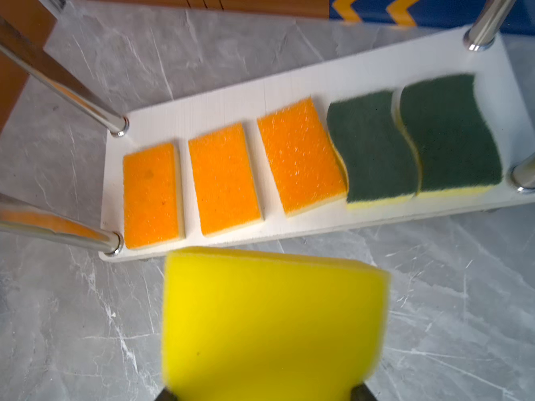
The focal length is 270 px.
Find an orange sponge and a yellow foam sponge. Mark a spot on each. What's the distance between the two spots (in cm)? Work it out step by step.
Orange sponge: at (307, 173), depth ≈ 28.9 cm
Yellow foam sponge: at (275, 323), depth ≈ 8.6 cm
Difference across the image ≈ 9.6 cm
Depth difference = 28.9 − 8.6 = 20.3 cm
Total distance = √(difference across the image² + depth difference²) = √(9.6² + 20.3²) = 22.5 cm
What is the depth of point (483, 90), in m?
0.288
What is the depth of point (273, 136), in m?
0.308
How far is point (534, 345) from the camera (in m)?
0.286
